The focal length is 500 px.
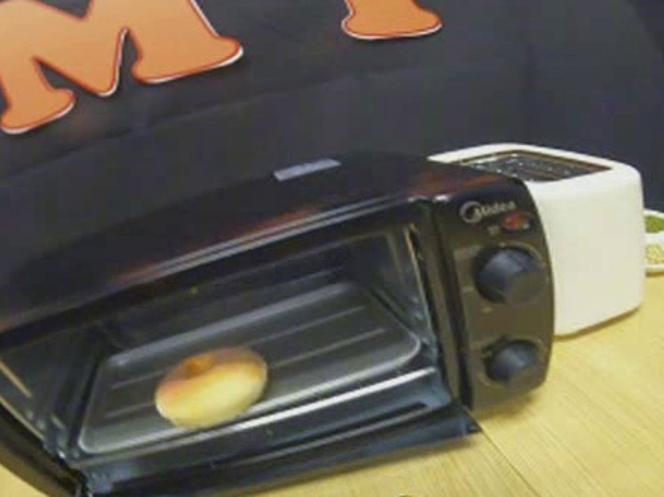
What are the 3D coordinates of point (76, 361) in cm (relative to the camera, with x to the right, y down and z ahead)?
(-20.9, 10.0, 35.6)

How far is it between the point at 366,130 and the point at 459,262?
0.576 meters

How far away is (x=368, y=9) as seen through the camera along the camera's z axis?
685 mm

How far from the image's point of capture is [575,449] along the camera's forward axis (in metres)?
0.252

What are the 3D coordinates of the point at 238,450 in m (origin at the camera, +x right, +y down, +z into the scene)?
(-0.058, 0.146, 0.283)

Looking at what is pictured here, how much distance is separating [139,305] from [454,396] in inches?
7.45

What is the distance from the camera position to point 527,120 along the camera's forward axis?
79.3 centimetres

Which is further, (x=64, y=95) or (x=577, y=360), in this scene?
(x=64, y=95)

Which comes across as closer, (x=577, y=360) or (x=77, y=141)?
(x=577, y=360)

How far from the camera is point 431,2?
692 millimetres

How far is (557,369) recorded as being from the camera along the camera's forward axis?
0.325m

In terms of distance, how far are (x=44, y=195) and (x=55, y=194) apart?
2.0 cm

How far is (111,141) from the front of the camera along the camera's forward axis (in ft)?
2.285

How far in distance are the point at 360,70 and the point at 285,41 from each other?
12.3 cm

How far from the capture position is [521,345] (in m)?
0.255

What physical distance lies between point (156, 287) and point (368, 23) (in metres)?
0.646

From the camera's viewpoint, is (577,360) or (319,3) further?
(319,3)

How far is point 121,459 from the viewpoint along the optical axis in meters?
0.265

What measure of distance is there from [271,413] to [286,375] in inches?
1.40

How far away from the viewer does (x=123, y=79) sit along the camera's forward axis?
663 mm

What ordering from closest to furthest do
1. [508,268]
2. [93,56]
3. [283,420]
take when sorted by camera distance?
[508,268], [283,420], [93,56]

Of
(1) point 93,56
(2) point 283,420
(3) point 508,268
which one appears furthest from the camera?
(1) point 93,56

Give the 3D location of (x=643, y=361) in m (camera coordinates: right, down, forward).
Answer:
(0.233, 0.080, 0.303)
